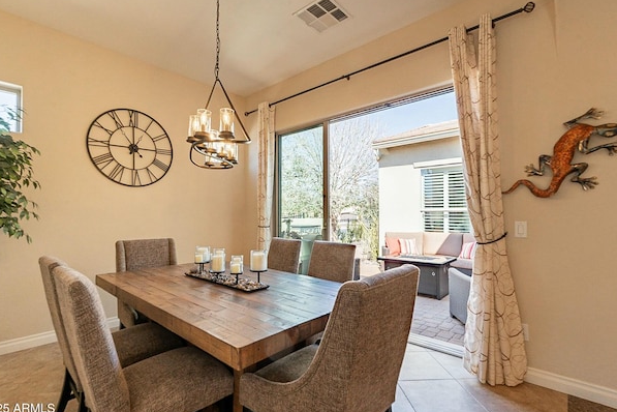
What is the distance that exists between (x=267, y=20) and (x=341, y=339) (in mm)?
2886

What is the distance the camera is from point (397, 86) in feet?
9.53

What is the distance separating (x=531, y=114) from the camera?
2174mm

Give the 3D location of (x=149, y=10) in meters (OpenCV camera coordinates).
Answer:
(-1.43, -1.75, 2.66)

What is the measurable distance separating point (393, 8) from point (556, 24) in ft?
4.06

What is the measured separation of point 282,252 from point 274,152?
1.83 meters

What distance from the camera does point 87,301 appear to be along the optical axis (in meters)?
1.06

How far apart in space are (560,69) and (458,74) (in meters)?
0.66

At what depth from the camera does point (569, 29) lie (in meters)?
2.02

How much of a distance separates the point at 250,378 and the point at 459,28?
2.84 m

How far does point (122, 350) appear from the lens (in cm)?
169

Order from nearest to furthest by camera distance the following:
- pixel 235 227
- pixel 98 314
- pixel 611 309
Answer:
pixel 98 314, pixel 611 309, pixel 235 227

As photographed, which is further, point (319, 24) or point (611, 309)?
point (319, 24)

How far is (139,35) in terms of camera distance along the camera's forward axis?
3032 mm

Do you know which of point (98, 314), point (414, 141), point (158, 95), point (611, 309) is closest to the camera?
point (98, 314)

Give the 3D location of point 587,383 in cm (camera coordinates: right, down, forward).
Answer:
(186, 118, 193)

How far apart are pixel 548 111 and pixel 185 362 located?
283 cm

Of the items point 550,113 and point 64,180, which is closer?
point 550,113

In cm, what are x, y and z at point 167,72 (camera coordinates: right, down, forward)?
(-180, -170, 378)

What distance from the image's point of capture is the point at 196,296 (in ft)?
5.77

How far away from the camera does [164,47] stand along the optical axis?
324cm

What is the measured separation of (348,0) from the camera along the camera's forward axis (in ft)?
8.29

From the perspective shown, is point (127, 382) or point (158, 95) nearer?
point (127, 382)
